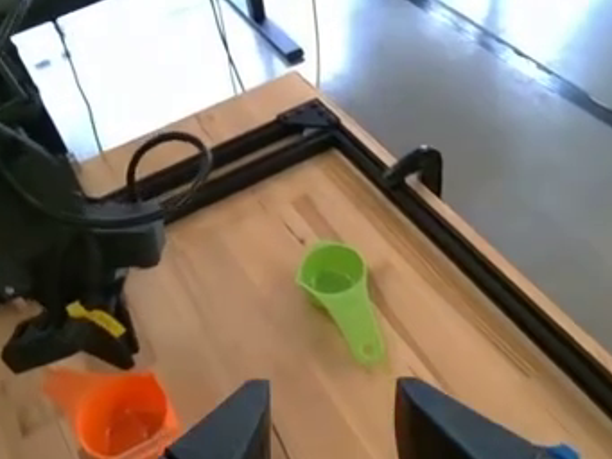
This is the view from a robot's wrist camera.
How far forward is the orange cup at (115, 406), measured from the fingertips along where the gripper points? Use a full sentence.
Along the tool axis, the orange cup at (115, 406) sits beyond the tool tip by 0.354 m.
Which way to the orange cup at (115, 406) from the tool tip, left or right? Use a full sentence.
To center on the orange cup at (115, 406), the arm must translate left.
